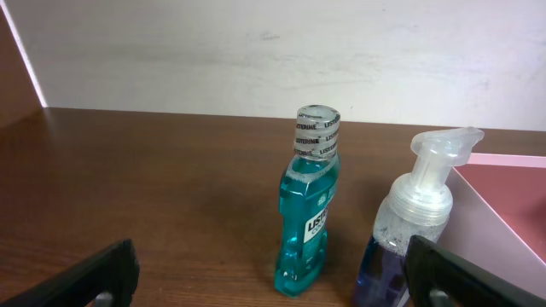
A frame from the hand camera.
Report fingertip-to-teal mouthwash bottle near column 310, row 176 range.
10.9 cm

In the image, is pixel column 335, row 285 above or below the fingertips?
below

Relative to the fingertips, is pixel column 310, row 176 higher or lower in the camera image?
higher

